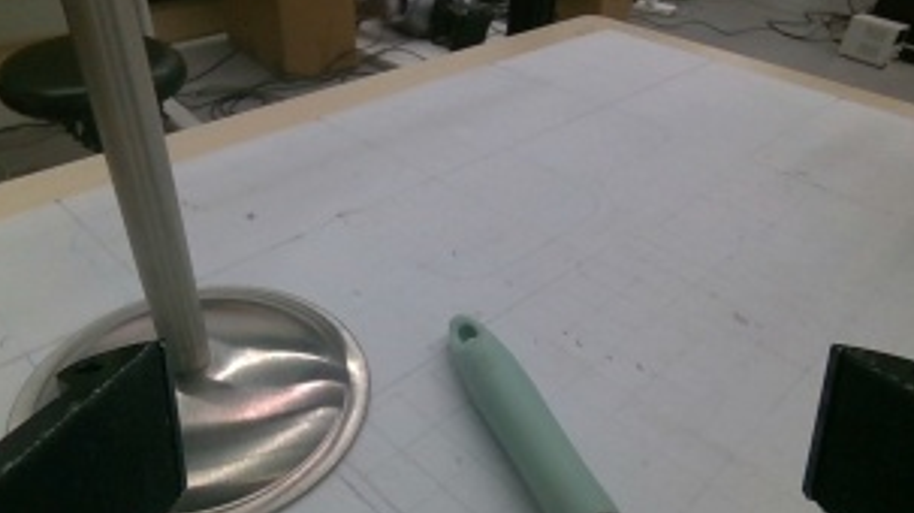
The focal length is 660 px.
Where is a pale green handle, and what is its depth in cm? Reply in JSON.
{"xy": [505, 396], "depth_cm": 25.8}
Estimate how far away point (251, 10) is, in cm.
220.2
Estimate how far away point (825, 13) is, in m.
3.062
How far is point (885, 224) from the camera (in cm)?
42.6
